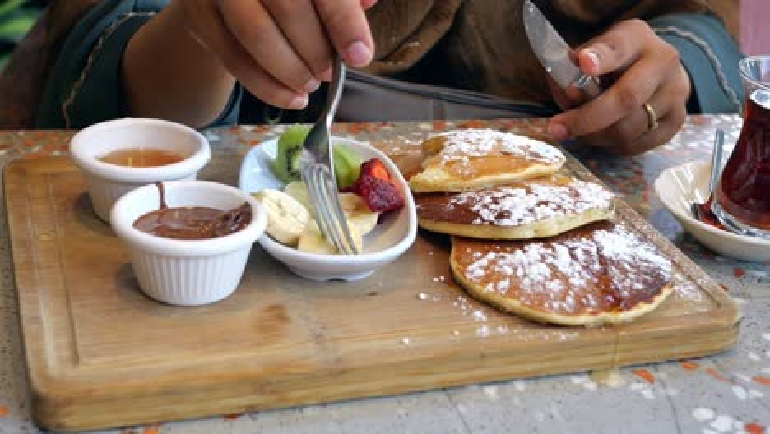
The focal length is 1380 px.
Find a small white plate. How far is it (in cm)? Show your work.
Pixel: (374, 240)
Edges: (239, 176), (405, 250)
Size in pixels = sqrt((405 - 239)^2 + (250 - 176)^2) = 182 px
Real size: about 9.9 cm
Depth = focal length * real size / size in pixels = 1380 * 9.9 / 182 = 75.1 cm
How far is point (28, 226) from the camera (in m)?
0.744
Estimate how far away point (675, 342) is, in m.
0.700
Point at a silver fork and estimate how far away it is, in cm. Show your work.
Pixel: (326, 170)
Edges: (334, 60), (339, 250)
Size in pixels = sqrt((339 - 334)^2 + (250 - 60)^2) = 190 px
Real size: about 10.0 cm
Depth = focal length * real size / size in pixels = 1380 * 10.0 / 190 = 72.6 cm
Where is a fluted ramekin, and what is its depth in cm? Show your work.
Pixel: (186, 255)
Edges: (112, 227), (247, 253)
Size in pixels = sqrt((247 - 112)^2 + (253 - 227)^2) = 137 px
Real size: about 6.7 cm
Depth = focal length * real size / size in pixels = 1380 * 6.7 / 137 = 67.5 cm
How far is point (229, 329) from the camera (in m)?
0.664
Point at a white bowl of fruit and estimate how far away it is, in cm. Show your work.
Pixel: (357, 198)
Edges: (241, 173), (413, 239)
Size in pixels = sqrt((413 - 241)^2 + (239 - 173)^2) = 184 px
Real size: about 10.2 cm
Depth = focal length * real size / size in pixels = 1380 * 10.2 / 184 = 76.5 cm
